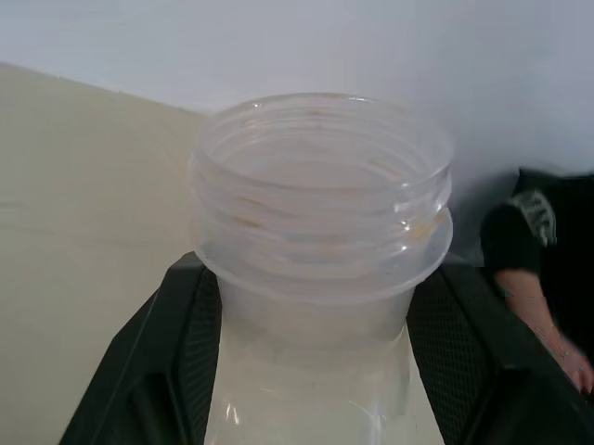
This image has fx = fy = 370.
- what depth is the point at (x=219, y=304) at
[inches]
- 3.1 in.
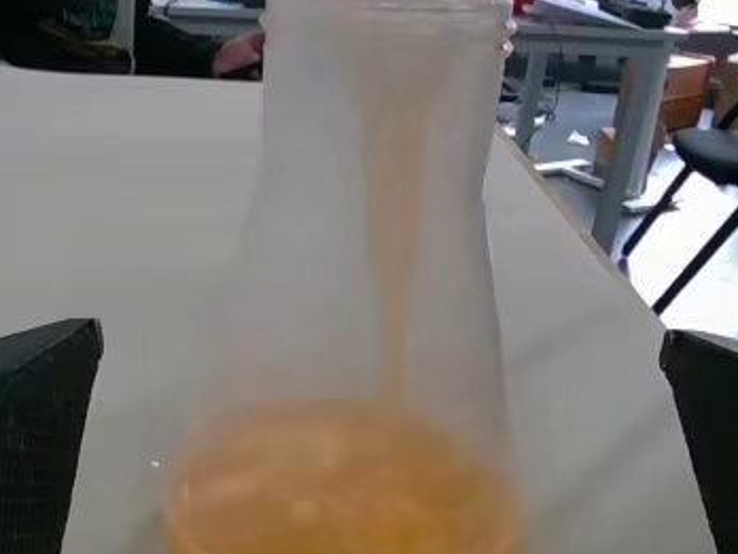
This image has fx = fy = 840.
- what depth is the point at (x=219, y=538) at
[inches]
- 7.5 in.
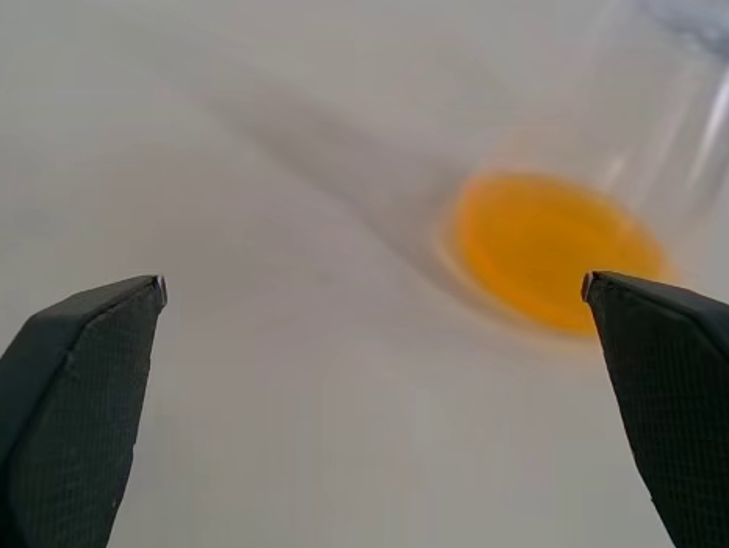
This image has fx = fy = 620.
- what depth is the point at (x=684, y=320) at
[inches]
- 3.0 in.
